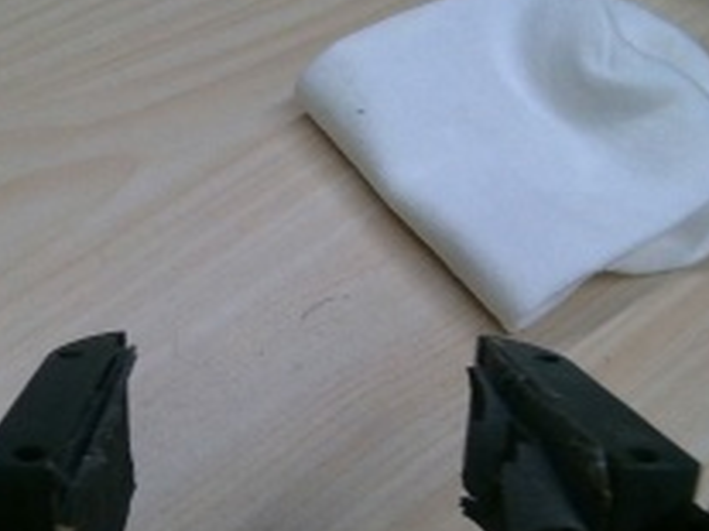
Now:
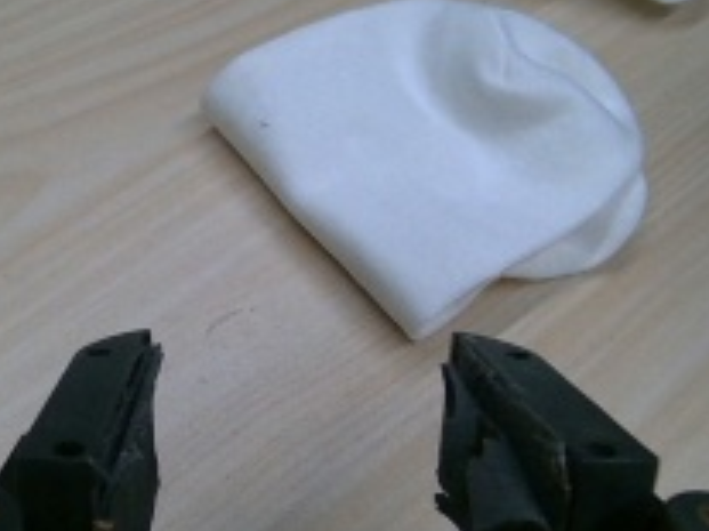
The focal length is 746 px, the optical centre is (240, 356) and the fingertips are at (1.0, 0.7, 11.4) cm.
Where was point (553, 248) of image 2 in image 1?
[655, 242]
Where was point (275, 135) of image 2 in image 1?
[371, 122]
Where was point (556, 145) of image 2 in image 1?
[661, 137]
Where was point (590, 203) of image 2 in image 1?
[695, 197]
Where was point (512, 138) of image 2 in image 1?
[613, 129]
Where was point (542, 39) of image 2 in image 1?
[647, 27]
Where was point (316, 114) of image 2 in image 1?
[413, 102]
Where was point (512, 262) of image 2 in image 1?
[614, 255]
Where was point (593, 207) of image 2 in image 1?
[698, 202]
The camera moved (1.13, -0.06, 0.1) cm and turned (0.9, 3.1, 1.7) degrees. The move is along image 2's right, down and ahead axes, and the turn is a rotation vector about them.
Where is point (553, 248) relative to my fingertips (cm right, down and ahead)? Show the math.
Same point in image 1: (655, 242)
Lens distortion: small
Without the rotation = (655, 242) rotated by (-0.9, -3.1, -1.7) degrees = (600, 246)
Disparity in x = 600 - 553 = 47 px
Pixels from centre = 600 - 240 = 360 px
Depth = (focal length * move right - pixels from centre * move ahead) / disparity = (746 * 1.13 - 360 * 0.1) / 47 = (842.98 - 36) / 47 = 806.98 / 47 = 17.2 cm
Right of the camera = (x - centre x) * depth / focal length = (553 - 240) * 17.2 / 746 = 7.2 cm
Down from the camera = (y - centre y) * depth / focal length = (248 - 356) * 17.2 / 746 = -2.5 cm
From the fingertips = (right, down, depth) - fingertips = (7.2, -2.5, 17.2) - (1.0, 0.7, 11.4) = (6.2, -3.2, 5.8) cm
Is that point where the fingertips would close? no
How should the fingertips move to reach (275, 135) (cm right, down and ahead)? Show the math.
Same point in image 1: (371, 122)
Lens distortion: small
Without the rotation = (371, 122) rotated by (-0.9, -3.1, -1.7) degrees = (323, 133)
Disparity in x = 323 - 275 = 48 px
Pixels from centre = 323 - 240 = 83 px
Depth = (focal length * move right - pixels from centre * move ahead) / disparity = (746 * 1.13 - 83 * 0.1) / 48 = (842.98 - 8.3) / 48 = 834.68 / 48 = 17.4 cm
Right of the camera = (x - centre x) * depth / focal length = (275 - 240) * 17.4 / 746 = 0.8 cm
Down from the camera = (y - centre y) * depth / focal length = (135 - 356) * 17.4 / 746 = -5.2 cm
From the fingertips = (right, down, depth) - fingertips = (0.8, -5.2, 17.4) - (1.0, 0.7, 11.4) = (-0.2, -5.9, 6.0) cm
Is that point where the fingertips would close? no
